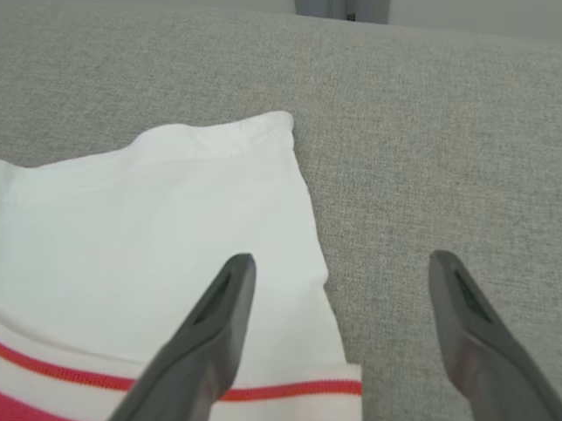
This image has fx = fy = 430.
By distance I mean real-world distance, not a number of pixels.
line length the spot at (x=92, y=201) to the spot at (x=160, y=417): 12.2cm.
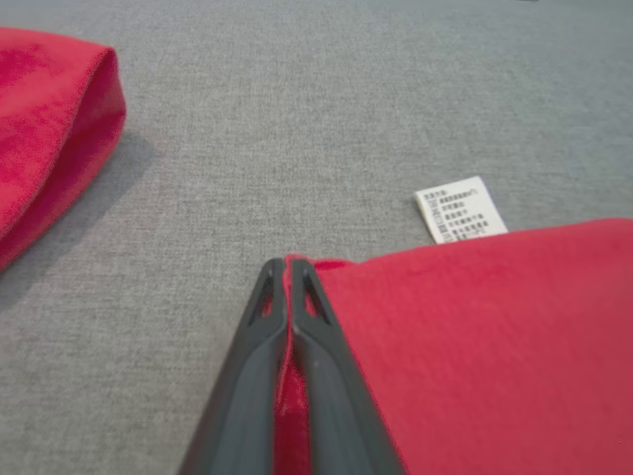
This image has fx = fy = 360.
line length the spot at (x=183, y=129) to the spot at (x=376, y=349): 10.9cm.
